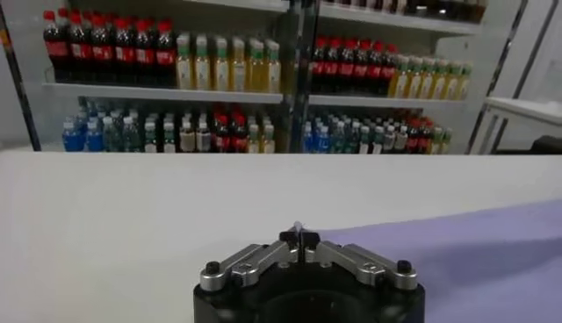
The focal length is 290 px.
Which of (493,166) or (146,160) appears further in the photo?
(493,166)

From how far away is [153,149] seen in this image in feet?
3.996

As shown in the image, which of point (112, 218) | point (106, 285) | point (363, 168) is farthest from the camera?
point (363, 168)

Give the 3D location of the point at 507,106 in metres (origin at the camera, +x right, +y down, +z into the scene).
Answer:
(0.981, -0.258, 1.245)

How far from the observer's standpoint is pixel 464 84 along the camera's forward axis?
4.782 ft

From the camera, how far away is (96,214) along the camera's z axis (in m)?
0.301

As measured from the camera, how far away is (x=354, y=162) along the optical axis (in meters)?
0.487

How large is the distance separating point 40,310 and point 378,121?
1567mm

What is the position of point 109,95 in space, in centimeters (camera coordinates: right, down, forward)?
(-65.5, -27.0, 109.5)

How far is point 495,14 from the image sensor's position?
1.332 m

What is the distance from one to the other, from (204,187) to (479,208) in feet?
1.238

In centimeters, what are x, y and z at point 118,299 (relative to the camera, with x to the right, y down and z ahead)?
(-12.3, 10.1, 21.7)

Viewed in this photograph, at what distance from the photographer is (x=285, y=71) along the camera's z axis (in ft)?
3.974

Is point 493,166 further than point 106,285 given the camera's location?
Yes

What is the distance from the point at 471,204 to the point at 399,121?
4.179ft

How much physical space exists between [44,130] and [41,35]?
13.45 inches

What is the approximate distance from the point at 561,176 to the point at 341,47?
955 millimetres

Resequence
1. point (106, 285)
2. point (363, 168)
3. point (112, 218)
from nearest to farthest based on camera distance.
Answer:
1. point (106, 285)
2. point (112, 218)
3. point (363, 168)

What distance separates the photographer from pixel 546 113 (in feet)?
3.642

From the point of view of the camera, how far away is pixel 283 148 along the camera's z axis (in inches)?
51.78

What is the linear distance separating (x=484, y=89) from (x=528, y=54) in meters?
1.238

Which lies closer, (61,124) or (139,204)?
(139,204)

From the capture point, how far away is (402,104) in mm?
1390
